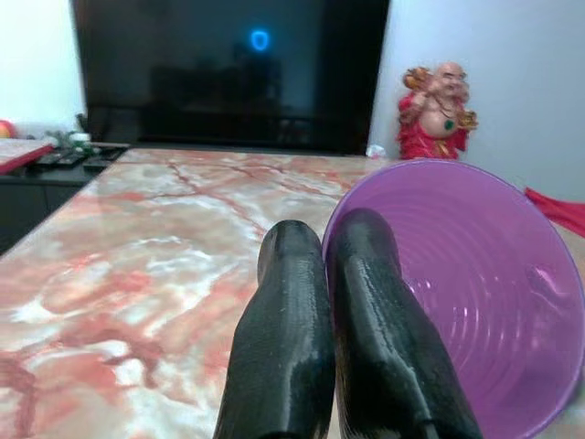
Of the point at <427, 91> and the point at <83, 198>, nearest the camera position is the point at <83, 198>.
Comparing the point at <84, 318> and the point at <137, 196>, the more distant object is the point at <137, 196>.
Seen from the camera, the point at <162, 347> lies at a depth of 31.1 centimetres.
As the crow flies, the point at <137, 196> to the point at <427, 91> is 114.3 centimetres.
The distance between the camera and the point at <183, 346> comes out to 31.5 centimetres.
